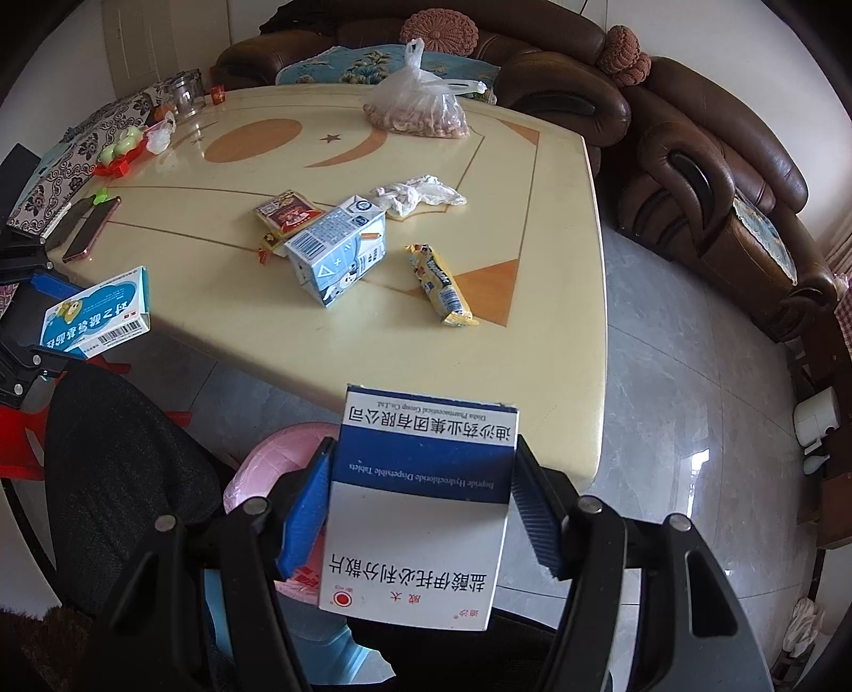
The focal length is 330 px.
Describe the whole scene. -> A cream table with orange-brown inlaid shapes holds a carton, snack packets, a crumpled white tissue or wrapper and a plastic bag of small items. Brown sofas with patterned covers stand behind it on a shiny grey tiled floor. In front, a gripper with blue pads holds a blue and white medicine box, and a second gripper at the left is by another box.
depth from camera for the cream table at (341, 159)
Answer in cm. Just the number. -> 42.1
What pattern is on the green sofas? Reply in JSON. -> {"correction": "The sofas are brown, not green, and look plain apart from the patterned covers on them."}
How wide do my fingers need to spread to hold the yellow snack wrapper at (441, 284), in cm? Just the number. -> 3.0
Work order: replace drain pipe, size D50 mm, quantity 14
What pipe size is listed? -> The listed pipe size is D50 mm.
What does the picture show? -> A gripper holds a blue and white medicine box in front of a cream table with snacks and other items on it, in a room with brown sofas.
